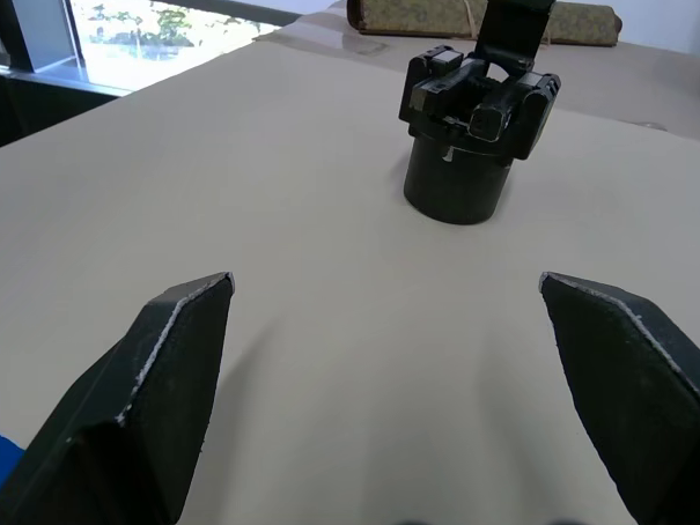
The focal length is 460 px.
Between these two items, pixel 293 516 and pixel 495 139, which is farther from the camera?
pixel 495 139

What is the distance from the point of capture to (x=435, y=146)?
0.200m

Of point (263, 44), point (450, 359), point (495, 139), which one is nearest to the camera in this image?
point (450, 359)

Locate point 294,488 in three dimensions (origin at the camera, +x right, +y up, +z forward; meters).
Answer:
(-0.013, -0.052, 0.106)

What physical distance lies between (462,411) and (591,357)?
2.04 inches

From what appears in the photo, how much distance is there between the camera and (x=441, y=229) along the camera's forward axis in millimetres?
207

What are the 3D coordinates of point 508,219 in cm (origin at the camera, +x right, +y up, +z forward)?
(7.7, 2.1, 22.2)

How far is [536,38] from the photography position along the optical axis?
21.1cm

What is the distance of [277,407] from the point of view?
12.3cm

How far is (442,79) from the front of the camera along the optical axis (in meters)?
0.201

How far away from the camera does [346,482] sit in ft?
0.357

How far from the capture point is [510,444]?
4.60 inches

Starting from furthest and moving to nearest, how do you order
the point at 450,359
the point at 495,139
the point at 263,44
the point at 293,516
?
the point at 263,44
the point at 495,139
the point at 450,359
the point at 293,516

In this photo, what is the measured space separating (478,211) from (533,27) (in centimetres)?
8.9

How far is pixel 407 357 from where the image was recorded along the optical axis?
5.52 inches

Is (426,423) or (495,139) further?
(495,139)

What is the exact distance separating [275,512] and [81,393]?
59 mm

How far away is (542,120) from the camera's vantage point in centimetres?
19.1

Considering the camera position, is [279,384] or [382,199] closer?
[279,384]

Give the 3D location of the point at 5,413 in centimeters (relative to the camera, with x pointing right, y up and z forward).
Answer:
(-8.4, -3.7, 11.2)

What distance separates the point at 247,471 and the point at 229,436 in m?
0.010

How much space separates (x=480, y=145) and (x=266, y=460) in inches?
5.80

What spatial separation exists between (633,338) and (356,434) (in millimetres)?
73
